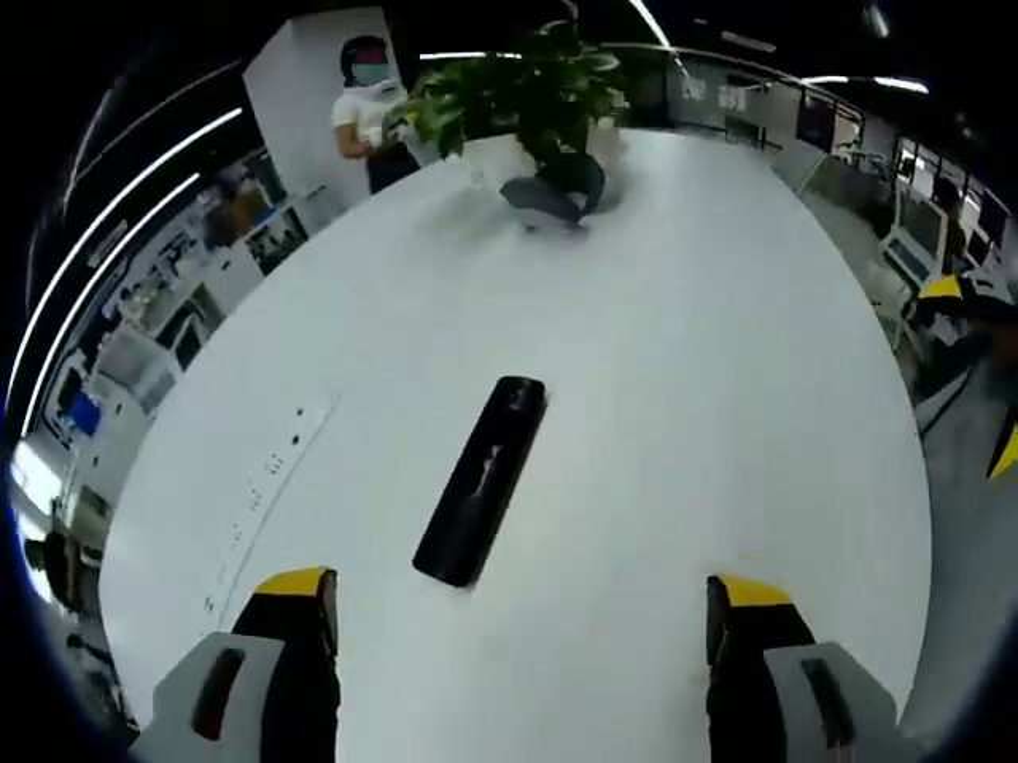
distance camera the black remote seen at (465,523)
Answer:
Approx. 0.194 metres
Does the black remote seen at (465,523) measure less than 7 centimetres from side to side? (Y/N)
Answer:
Y
